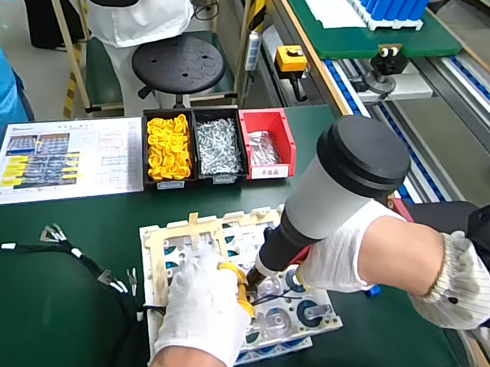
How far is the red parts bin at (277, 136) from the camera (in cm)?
76.3
